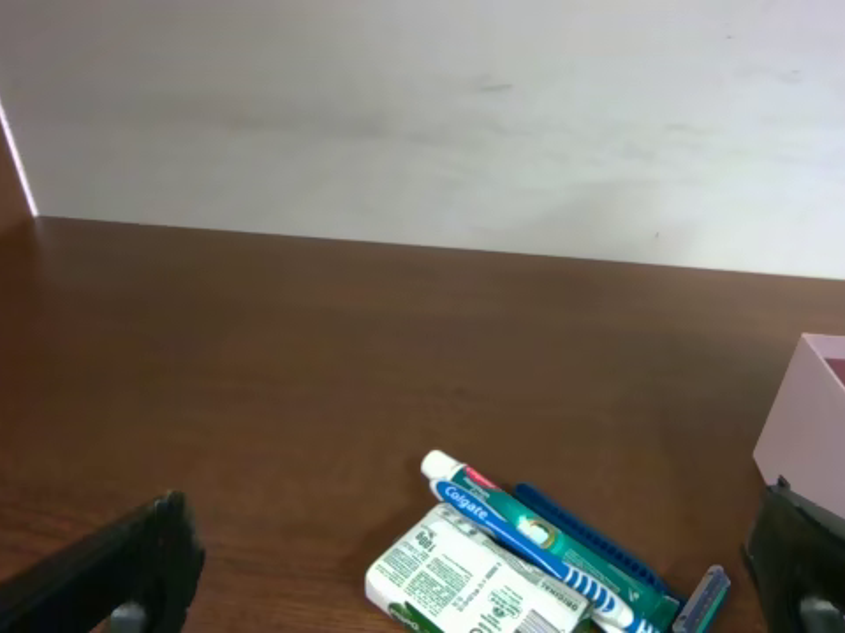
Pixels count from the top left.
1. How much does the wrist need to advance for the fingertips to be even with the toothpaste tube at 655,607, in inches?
4.1 inches
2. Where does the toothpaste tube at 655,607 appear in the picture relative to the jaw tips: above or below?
below
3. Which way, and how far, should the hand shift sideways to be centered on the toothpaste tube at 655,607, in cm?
8.1 centimetres right
